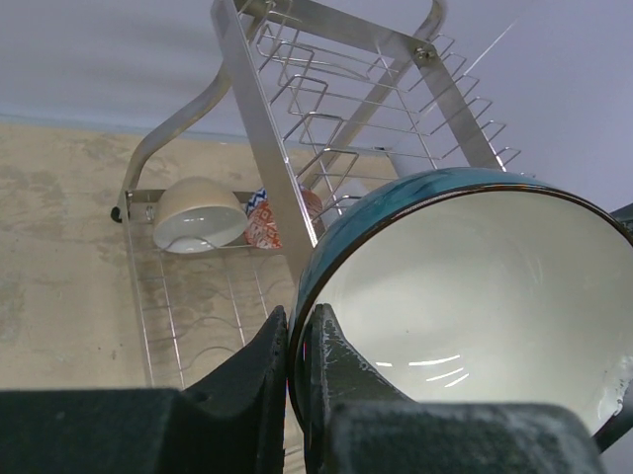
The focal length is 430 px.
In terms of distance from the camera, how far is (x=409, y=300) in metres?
0.167

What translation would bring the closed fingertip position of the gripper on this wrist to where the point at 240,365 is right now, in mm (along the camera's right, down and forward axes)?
(-13, 2, -55)

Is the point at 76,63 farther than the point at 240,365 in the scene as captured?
Yes

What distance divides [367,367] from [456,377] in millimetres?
98

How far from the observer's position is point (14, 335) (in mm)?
455

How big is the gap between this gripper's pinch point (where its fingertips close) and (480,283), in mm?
70

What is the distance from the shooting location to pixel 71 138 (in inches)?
23.69

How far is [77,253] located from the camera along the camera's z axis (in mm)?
528

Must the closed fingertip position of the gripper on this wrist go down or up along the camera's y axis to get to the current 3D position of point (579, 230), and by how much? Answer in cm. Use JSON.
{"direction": "up", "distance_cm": 2.8}

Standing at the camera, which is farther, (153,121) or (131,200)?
(153,121)

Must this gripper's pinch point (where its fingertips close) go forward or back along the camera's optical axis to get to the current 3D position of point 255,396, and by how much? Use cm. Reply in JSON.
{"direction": "back", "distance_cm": 7.1}

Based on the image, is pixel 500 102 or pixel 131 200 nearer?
pixel 131 200

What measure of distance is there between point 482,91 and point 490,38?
0.095 meters

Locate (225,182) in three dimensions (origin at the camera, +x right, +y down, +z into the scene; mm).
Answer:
(-149, -90, 703)

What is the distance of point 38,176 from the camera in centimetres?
55.2

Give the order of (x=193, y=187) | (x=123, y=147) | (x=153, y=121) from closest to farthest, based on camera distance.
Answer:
(x=193, y=187) → (x=123, y=147) → (x=153, y=121)

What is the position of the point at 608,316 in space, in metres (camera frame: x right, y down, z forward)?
(0.097, 0.026, 0.137)

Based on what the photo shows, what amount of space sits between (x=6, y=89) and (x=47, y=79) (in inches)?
1.99

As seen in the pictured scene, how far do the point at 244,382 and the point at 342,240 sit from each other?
49 millimetres

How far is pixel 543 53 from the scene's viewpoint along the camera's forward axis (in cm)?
72.3

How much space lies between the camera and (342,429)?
1.45 inches

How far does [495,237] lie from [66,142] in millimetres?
618

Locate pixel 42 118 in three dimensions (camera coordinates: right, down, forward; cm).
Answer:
(-38.1, -16.5, 59.8)

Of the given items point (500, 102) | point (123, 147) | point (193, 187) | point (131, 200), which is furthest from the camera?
point (500, 102)

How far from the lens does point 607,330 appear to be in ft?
0.454

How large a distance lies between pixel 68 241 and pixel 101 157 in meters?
0.143

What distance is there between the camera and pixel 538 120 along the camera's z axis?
0.738m
